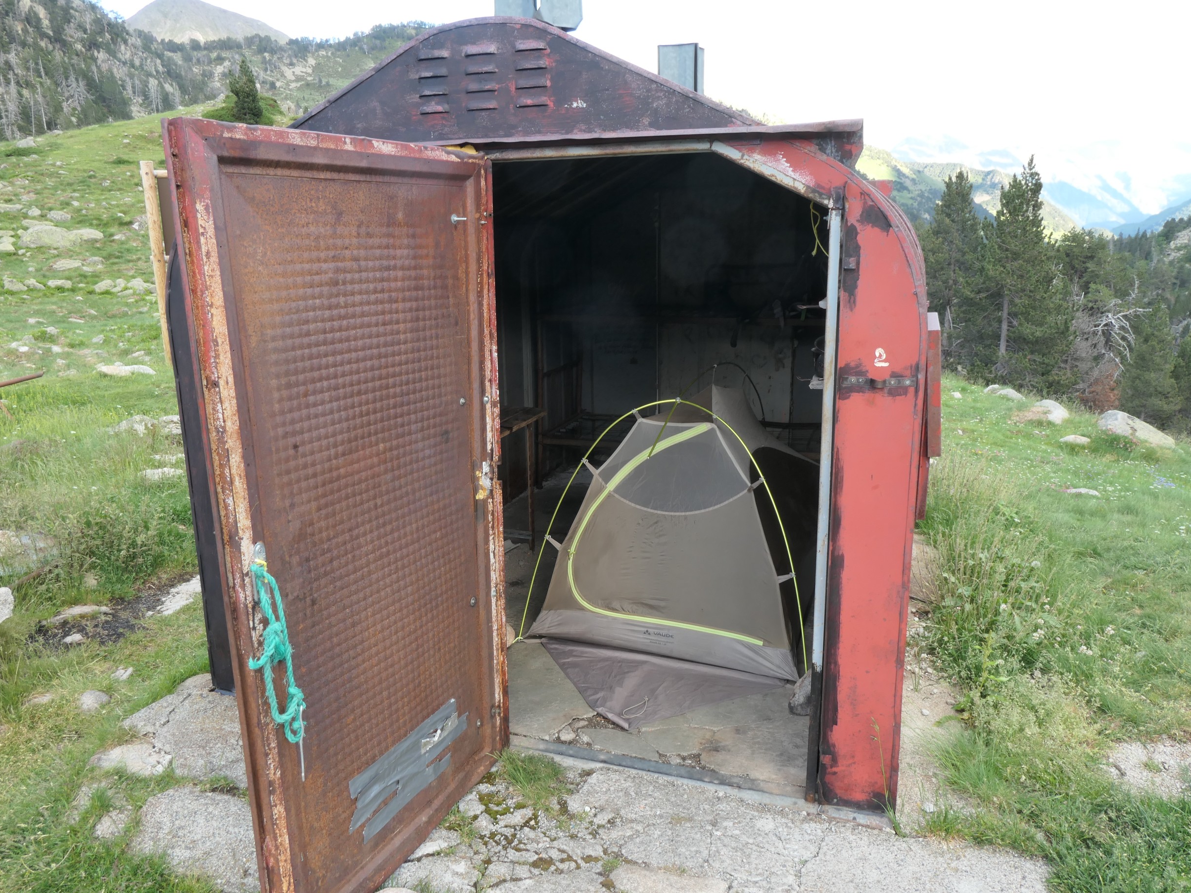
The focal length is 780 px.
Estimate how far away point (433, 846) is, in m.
3.188
